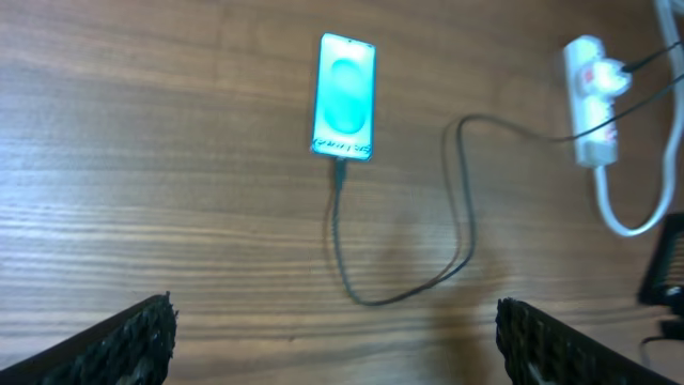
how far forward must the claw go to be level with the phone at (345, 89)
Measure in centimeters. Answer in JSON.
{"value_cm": 33.9}
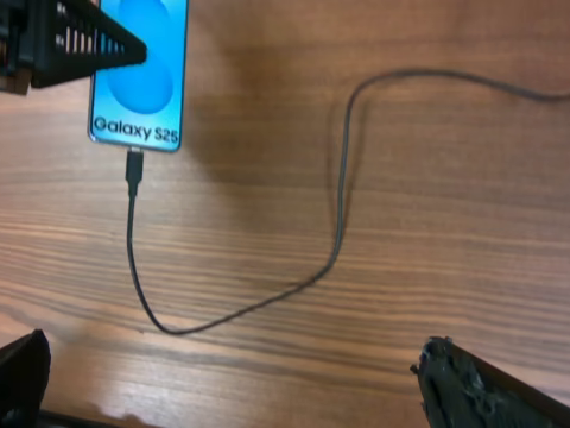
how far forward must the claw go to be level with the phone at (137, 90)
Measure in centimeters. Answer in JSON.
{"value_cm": 22.3}
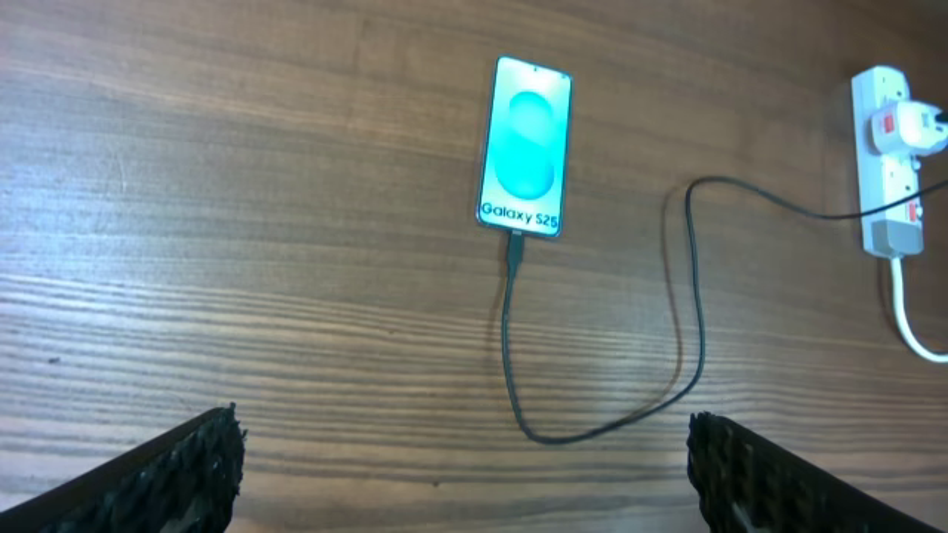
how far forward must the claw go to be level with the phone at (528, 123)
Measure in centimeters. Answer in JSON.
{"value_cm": 33.3}
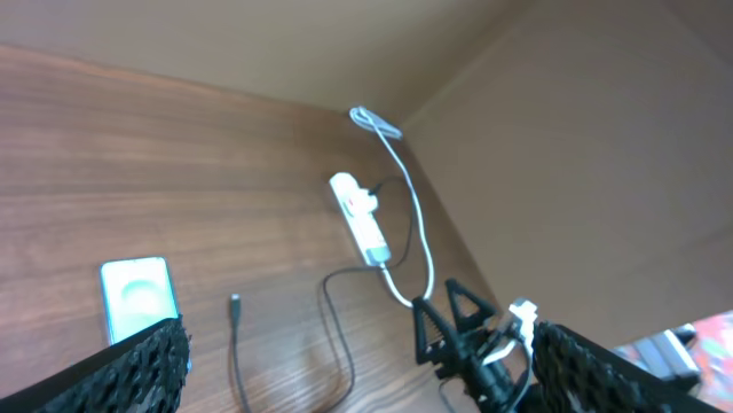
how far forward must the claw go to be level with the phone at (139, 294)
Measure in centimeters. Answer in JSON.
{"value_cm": 26.5}
